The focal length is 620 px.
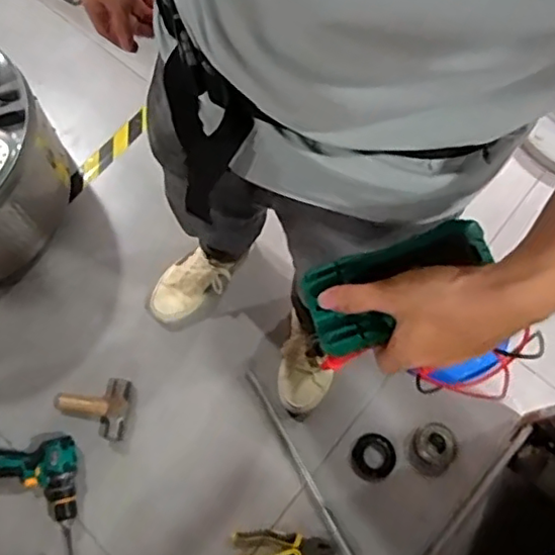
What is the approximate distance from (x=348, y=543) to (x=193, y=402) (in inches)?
14.53

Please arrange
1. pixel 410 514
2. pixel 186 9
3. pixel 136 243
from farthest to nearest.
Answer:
pixel 136 243 > pixel 410 514 > pixel 186 9

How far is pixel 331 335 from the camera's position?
46.2 cm

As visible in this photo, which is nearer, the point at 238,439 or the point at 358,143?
the point at 358,143

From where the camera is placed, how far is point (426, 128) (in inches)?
14.91

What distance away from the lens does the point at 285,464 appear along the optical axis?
1.214 metres

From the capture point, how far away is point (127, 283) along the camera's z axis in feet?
4.271

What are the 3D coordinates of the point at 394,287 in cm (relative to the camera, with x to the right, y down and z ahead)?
(7.6, 0.5, 42.3)

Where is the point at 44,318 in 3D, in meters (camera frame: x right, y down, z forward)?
(-0.493, 0.087, 1.277)

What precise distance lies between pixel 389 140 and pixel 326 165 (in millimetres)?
81

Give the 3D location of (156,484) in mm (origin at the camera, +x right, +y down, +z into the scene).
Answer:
(-232, 386, 1196)

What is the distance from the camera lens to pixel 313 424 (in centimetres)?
124.4

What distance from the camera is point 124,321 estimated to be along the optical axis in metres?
1.279

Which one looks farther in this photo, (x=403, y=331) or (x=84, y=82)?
(x=84, y=82)

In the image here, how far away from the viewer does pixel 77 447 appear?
1.177 metres

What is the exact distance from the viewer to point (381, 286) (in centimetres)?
43.0

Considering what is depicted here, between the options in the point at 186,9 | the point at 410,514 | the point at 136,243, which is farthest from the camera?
the point at 136,243

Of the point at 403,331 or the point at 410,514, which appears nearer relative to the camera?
the point at 403,331

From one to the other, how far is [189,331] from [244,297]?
130mm

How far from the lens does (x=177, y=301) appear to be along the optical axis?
1.248 m

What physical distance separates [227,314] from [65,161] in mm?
494

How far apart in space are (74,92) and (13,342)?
1.895 feet

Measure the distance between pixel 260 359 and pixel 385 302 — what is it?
2.825 ft
